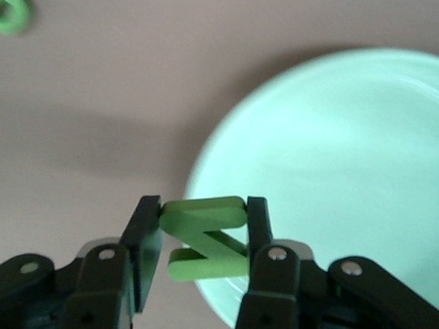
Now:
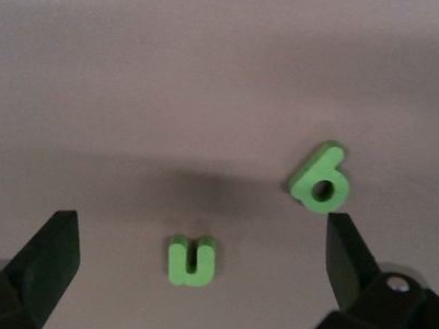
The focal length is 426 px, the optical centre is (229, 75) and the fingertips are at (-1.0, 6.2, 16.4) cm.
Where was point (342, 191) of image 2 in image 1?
[20, 14]
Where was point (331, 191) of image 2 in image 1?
[8, 12]
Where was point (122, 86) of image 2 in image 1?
out of view
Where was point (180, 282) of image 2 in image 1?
out of view
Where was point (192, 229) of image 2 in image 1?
out of view
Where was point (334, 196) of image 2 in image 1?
[12, 18]
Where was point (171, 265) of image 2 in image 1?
out of view
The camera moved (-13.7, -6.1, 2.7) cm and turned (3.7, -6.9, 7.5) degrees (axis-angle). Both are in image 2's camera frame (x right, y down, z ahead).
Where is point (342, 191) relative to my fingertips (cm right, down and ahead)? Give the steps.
In image 1: (20, 14)
Lens distortion: small
Corrected for the turn = (20, 14) rotated by (-3.7, 6.9, -7.5) degrees = (77, 67)
Disparity in x = 77 - 342 = -265 px
Pixels from centre = 77 - 229 = -152 px
Depth = (focal length * move right - pixels from centre * move ahead) / disparity = (426 * (-13.7) - (-152) * 2.7) / (-265) = (-5836.2 - (-410.4)) / (-265) = -5425.8 / (-265) = 20.5 cm
Right of the camera = (x - centre x) * depth / focal length = (342 - 229) * 20.5 / 426 = 5.4 cm
Down from the camera = (y - centre y) * depth / focal length = (191 - 75) * 20.5 / 426 = 5.6 cm
Offset = (right, down, depth) - fingertips = (5.4, 5.6, 20.5) - (-1.0, 6.2, 16.4) = (6.4, -0.6, 4.1) cm
Between the fingers? no
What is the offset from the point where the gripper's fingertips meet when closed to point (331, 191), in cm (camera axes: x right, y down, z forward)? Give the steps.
In image 1: (8, 12)
Lens distortion: small
Corrected for the turn = (8, 12) rotated by (-3.7, 6.9, -7.5) degrees = (66, 67)
Disparity in x = 66 - 331 = -265 px
Pixels from centre = 66 - 229 = -163 px
Depth = (focal length * move right - pixels from centre * move ahead) / disparity = (426 * (-13.7) - (-163) * 2.7) / (-265) = (-5836.2 - (-440.1)) / (-265) = -5396.1 / (-265) = 20.4 cm
Right of the camera = (x - centre x) * depth / focal length = (331 - 229) * 20.4 / 426 = 4.9 cm
Down from the camera = (y - centre y) * depth / focal length = (191 - 75) * 20.4 / 426 = 5.6 cm
Offset = (right, down, depth) - fingertips = (4.9, 5.6, 20.4) - (-1.0, 6.2, 16.4) = (5.9, -0.6, 4.0) cm
Between the fingers? no
